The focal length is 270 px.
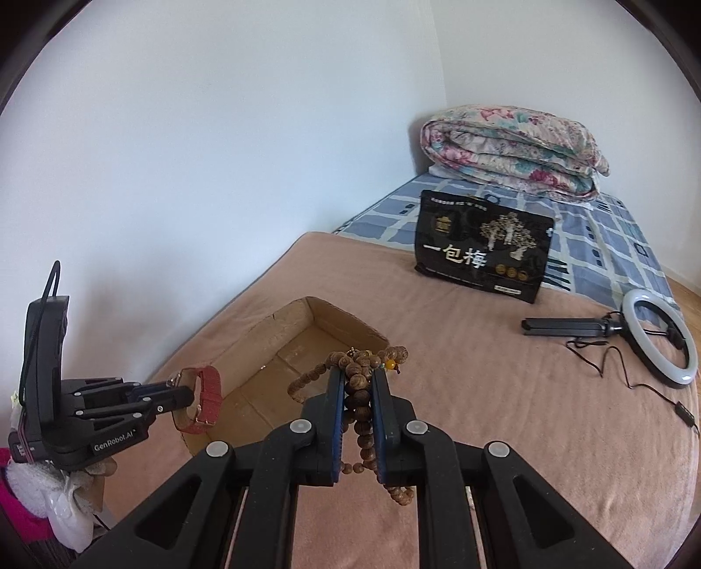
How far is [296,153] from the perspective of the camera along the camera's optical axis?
54.6cm

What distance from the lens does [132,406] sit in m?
0.137

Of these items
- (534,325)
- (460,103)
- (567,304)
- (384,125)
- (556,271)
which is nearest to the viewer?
(534,325)

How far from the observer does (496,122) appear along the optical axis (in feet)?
2.207

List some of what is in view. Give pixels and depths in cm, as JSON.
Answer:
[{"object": "watch", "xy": [206, 401], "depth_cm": 17.3}, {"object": "folded floral quilt", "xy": [513, 149], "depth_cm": 72.0}, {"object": "black snack bag", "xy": [482, 254], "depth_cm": 40.7}]

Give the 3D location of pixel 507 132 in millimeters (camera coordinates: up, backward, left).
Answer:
(592, -676, -534)

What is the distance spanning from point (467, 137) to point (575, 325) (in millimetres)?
798

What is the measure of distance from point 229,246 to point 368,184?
0.497 m

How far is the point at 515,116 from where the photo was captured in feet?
2.076

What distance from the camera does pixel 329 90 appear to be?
53.4 cm

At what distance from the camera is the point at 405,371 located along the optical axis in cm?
34.7

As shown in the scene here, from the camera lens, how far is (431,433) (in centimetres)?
7.4

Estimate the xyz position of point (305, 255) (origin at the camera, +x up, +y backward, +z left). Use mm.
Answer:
(109, -588, 104)

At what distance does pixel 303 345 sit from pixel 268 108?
48.7 centimetres

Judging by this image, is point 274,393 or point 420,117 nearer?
point 274,393

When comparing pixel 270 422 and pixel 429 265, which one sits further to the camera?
pixel 429 265

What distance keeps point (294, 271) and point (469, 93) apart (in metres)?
1.311

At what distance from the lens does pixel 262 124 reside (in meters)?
0.446
